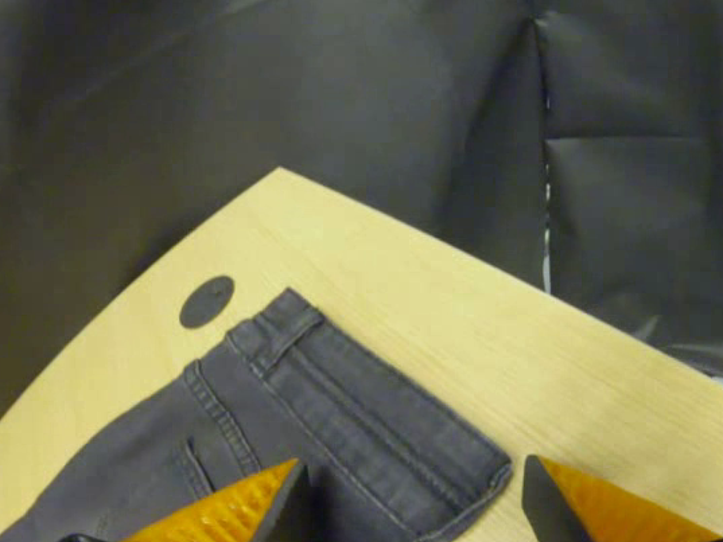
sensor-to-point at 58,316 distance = 14.5 inches
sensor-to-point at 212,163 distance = 16.3 inches
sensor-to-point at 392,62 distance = 16.9 inches
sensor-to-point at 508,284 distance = 7.7 inches
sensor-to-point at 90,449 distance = 8.9 inches
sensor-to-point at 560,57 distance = 19.1 inches
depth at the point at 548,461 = 4.6 inches
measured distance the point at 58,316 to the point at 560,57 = 28.2 inches
